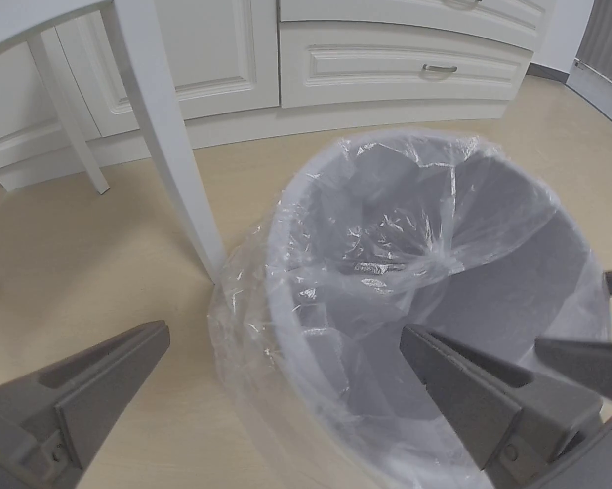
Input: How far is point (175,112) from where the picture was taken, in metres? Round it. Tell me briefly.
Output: The distance from the camera to point (175,112) is 0.14 m.
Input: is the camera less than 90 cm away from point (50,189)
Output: yes
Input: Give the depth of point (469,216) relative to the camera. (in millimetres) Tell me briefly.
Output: Looking through the camera, point (469,216) is about 204 mm away.
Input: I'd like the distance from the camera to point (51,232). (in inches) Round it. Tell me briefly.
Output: Measured from the camera, point (51,232) is 15 in away.
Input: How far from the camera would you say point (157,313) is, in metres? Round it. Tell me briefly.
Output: Measured from the camera, point (157,313) is 0.33 m away.
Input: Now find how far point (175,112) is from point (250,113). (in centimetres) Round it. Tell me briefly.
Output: A straight line from point (250,113) to point (175,112) would be 41 cm long.
